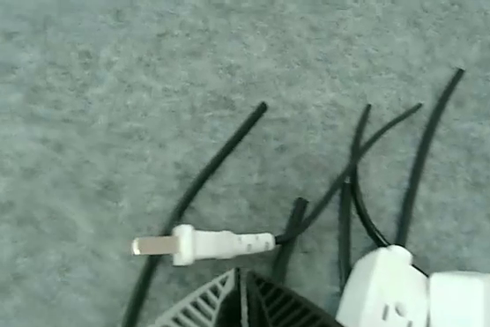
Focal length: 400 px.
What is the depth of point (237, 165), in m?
0.189
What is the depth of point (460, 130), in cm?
24.0
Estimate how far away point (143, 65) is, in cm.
19.6
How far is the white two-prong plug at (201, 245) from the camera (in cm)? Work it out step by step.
Actual size ≈ 5.6 cm
Edges: (131, 245), (275, 245)
Size in pixels = 275 - 131 = 144 px
Distance = focal length × actual size / size in pixels = 400 × 5.6 / 144 = 15.6 cm
